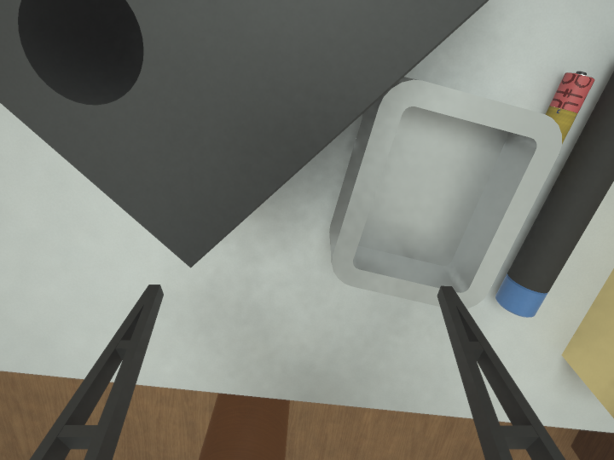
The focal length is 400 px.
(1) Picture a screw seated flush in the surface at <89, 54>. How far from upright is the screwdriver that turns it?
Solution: 90 degrees
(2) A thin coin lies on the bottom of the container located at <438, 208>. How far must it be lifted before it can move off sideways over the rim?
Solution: 0.02 m
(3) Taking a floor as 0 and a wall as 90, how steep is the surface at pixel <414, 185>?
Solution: 0 degrees
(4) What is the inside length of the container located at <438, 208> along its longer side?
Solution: 0.06 m
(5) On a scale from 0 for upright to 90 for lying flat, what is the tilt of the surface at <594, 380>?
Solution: 0 degrees
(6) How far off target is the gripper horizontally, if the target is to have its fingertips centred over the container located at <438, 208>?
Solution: 0.05 m
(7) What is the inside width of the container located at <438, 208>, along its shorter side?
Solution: 0.05 m
